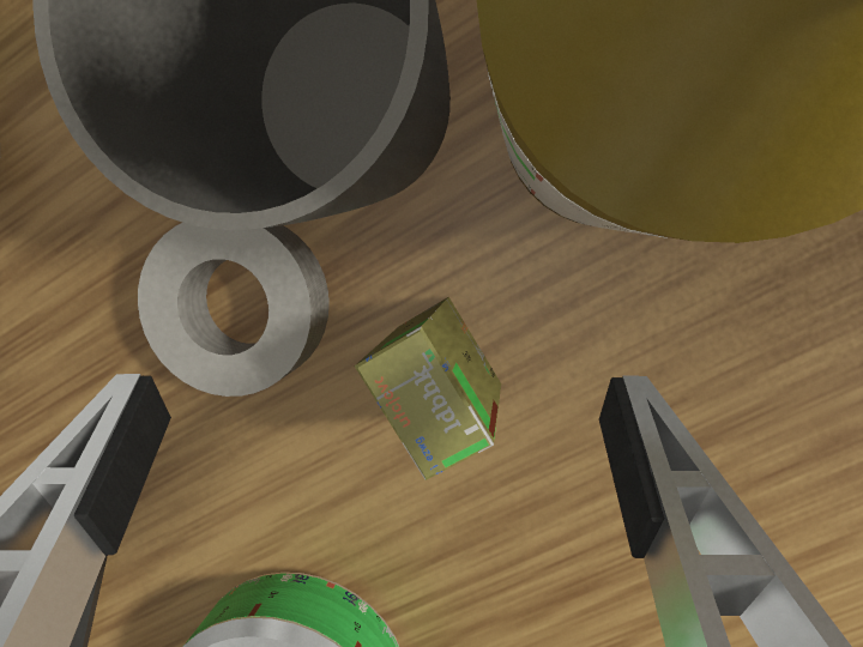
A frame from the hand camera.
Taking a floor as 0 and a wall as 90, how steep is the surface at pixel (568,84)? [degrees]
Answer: 58
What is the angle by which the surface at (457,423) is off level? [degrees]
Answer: 0
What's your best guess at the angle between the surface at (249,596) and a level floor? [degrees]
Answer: 90
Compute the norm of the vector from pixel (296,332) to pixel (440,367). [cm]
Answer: 6.6
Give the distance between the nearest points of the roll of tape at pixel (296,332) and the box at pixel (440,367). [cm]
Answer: 2.6
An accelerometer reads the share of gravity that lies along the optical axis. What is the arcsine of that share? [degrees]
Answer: 77
